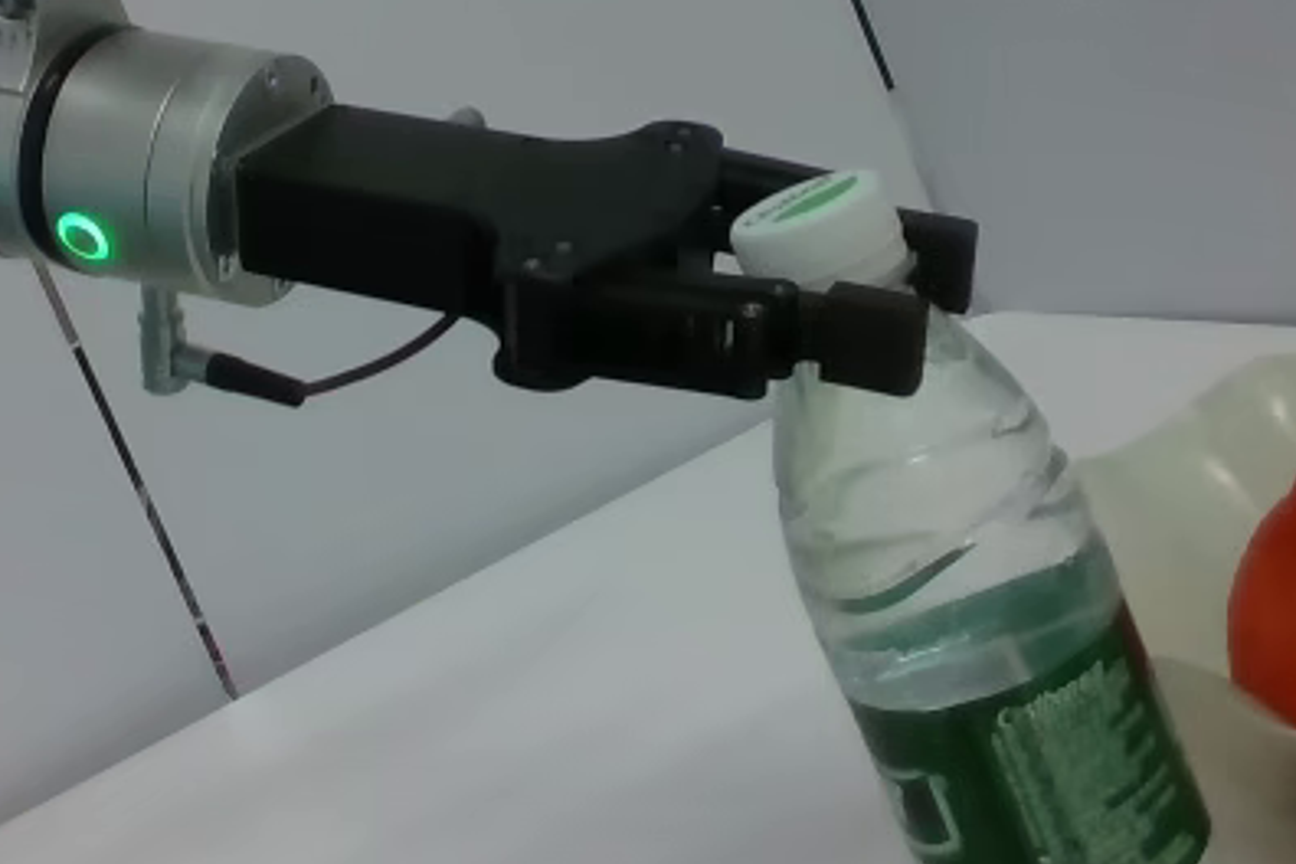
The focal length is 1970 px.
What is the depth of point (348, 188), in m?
0.411
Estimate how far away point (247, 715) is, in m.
0.834
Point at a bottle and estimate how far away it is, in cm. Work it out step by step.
Location: (960, 590)
Edges: (867, 739), (1133, 629)
Apparent span = √((1133 - 867)² + (739 - 629)²) = 288 px
True span ≈ 5.8 cm
Depth = focal length × true span / apparent span = 1970 × 5.8 / 288 = 39.7 cm
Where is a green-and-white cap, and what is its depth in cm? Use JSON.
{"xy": [829, 230], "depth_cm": 38.8}
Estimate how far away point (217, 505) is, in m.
0.885
